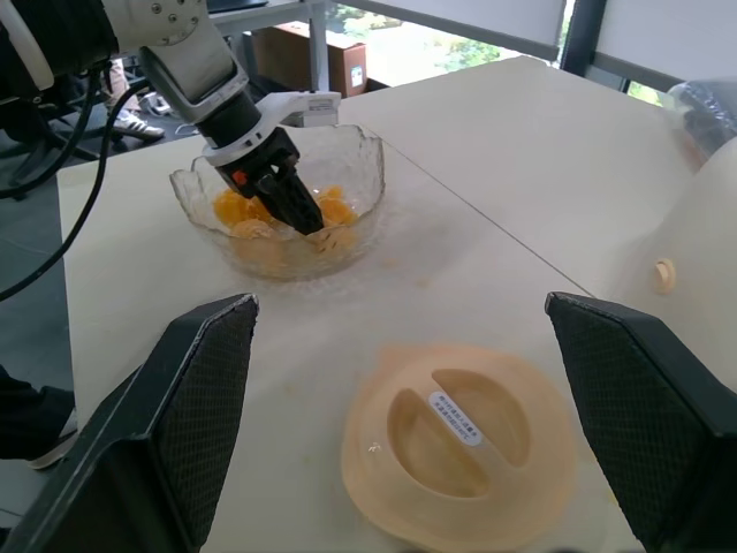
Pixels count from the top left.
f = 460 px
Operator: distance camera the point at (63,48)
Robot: 0.240 m
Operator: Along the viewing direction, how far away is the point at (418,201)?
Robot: 0.484 m
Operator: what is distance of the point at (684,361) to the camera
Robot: 0.066 m
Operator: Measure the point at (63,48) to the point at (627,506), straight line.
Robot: 0.307 m
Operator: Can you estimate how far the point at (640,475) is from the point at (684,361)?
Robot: 0.019 m
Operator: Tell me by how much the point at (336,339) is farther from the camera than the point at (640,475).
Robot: 0.272 m
